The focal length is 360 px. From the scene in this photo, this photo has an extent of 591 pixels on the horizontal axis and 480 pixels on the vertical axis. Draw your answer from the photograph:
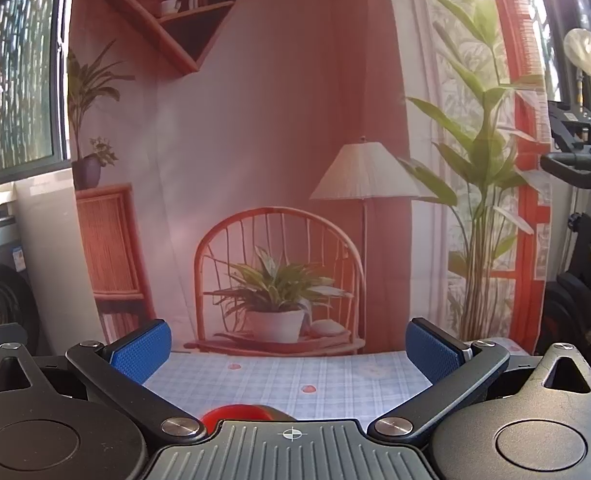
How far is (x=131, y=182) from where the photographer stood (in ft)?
2.71

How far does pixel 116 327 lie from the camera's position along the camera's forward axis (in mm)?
926

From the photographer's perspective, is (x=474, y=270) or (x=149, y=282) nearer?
(x=474, y=270)

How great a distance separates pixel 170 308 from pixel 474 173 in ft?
2.70

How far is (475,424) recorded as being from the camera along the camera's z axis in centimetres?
5.5

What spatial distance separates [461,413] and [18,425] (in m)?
0.08

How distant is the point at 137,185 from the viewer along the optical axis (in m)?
0.82

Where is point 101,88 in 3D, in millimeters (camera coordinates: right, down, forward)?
(-499, -390, 779)

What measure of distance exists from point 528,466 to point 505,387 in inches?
1.47

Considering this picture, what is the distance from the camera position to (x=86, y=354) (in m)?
0.08

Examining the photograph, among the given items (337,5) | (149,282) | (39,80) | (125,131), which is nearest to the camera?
(337,5)

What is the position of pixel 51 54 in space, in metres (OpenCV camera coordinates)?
(-1.123, -0.855, 1.224)

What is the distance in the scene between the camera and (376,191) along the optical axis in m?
0.78

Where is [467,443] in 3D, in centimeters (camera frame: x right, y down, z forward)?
(3.0, 3.5, 5.0)

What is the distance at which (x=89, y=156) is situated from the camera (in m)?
0.82

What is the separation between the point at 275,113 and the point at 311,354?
1.937 feet

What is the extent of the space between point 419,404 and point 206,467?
0.138 ft

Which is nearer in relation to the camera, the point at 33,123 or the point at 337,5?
the point at 337,5

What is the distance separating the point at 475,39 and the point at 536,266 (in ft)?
1.92

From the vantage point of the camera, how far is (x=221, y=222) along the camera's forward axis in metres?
0.83

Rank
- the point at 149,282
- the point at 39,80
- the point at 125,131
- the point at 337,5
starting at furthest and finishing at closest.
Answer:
the point at 39,80 > the point at 149,282 > the point at 125,131 > the point at 337,5

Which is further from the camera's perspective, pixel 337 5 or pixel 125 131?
pixel 125 131

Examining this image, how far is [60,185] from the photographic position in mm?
1254
